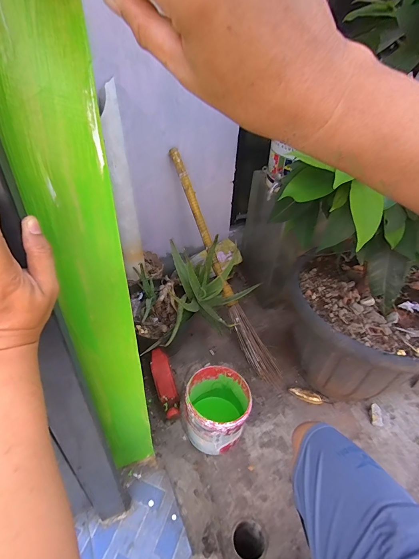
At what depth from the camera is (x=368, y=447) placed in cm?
93.7

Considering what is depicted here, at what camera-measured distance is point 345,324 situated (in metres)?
0.812

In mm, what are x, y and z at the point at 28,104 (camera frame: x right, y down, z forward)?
(-172, -166, 292)

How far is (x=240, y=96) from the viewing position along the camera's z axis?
0.515 feet

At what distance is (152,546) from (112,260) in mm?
682

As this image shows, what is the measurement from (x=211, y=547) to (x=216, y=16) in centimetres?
96.1

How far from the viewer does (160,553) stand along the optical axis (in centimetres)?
68.2

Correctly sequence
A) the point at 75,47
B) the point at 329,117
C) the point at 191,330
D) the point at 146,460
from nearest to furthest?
the point at 329,117
the point at 75,47
the point at 146,460
the point at 191,330

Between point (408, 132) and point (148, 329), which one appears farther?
point (148, 329)

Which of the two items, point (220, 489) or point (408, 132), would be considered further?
point (220, 489)

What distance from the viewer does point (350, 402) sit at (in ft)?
3.371

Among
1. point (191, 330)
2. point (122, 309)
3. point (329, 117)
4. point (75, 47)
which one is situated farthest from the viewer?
point (191, 330)

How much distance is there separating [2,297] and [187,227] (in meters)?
1.128

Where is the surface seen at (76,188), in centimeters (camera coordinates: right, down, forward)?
(-15.1, -10.3, 34.8)

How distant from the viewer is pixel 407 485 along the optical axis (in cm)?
87.5

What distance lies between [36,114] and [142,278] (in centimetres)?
80.4

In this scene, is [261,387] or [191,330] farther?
[191,330]

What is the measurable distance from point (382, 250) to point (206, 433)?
0.612 m

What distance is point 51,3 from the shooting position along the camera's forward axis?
253mm

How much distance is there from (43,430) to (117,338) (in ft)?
0.816

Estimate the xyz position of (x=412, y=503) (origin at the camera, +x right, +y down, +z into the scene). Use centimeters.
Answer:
(34.1, 37.6, 51.6)

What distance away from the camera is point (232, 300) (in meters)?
1.087

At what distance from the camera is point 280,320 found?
4.239 feet
